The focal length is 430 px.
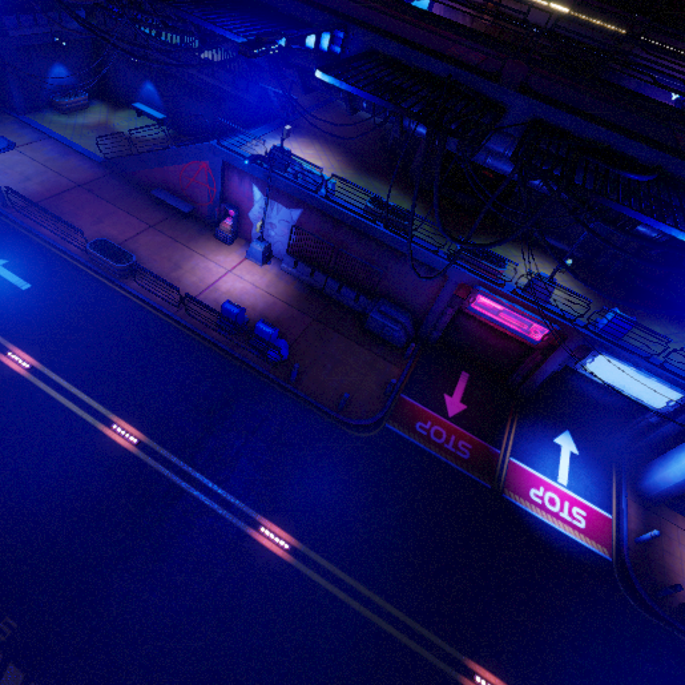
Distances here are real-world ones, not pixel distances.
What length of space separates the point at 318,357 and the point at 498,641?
1146 cm

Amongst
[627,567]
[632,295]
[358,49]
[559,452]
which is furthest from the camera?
[632,295]

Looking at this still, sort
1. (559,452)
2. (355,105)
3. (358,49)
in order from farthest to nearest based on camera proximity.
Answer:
(559,452)
(355,105)
(358,49)

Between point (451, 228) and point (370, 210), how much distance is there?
4.50 meters

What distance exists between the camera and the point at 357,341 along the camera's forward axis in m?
20.1

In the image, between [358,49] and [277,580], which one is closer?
[358,49]

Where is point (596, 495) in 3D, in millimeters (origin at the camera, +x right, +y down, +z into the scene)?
(10404, 6189, 18300)

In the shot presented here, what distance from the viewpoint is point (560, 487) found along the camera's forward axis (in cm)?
1809

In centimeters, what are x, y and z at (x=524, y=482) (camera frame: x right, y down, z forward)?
(731, 554, 1783)

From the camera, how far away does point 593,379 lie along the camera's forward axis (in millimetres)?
19214

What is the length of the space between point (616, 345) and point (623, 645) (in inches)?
397

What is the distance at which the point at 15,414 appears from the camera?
14.4 metres

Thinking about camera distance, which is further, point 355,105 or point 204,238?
point 204,238

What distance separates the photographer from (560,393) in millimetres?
20458

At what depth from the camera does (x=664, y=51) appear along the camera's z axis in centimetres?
635

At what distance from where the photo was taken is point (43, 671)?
1092 centimetres

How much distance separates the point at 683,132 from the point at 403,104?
5277 millimetres

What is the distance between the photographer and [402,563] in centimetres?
1467

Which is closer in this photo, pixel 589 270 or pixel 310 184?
pixel 310 184

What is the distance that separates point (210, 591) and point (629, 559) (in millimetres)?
14925

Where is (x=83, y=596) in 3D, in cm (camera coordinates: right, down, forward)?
(-706, 684, 1197)

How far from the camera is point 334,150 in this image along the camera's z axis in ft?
74.3

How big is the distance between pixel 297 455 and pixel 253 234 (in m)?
12.0
